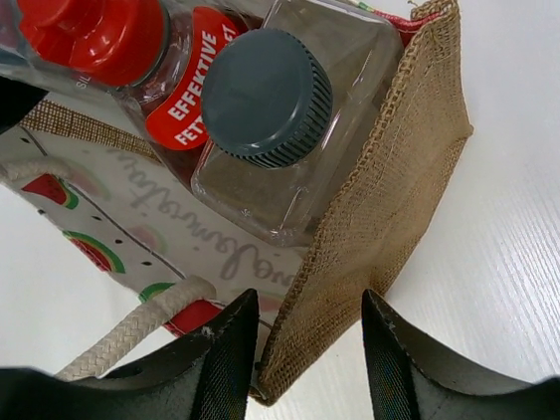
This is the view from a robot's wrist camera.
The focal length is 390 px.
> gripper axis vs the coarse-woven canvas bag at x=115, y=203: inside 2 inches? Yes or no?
No.
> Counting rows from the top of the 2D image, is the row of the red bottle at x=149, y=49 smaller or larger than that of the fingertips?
The row number is smaller for the red bottle at x=149, y=49.
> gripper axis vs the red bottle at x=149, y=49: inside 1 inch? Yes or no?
No.
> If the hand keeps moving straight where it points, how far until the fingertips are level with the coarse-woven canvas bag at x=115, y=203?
Around 72 millimetres forward.
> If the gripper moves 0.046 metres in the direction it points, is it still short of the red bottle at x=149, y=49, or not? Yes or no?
No.
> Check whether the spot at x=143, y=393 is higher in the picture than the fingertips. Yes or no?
No.
